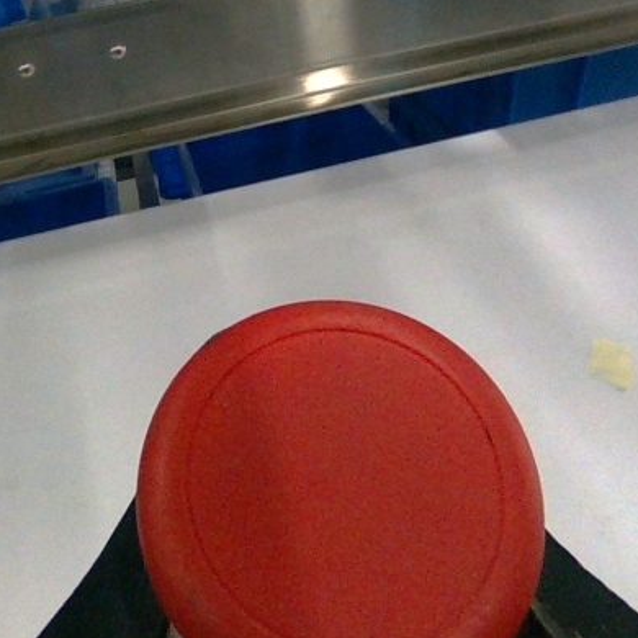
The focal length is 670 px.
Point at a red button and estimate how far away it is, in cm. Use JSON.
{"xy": [344, 496], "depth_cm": 6.3}
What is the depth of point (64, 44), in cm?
39.2
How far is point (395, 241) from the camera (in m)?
0.486
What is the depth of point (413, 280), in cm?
45.6
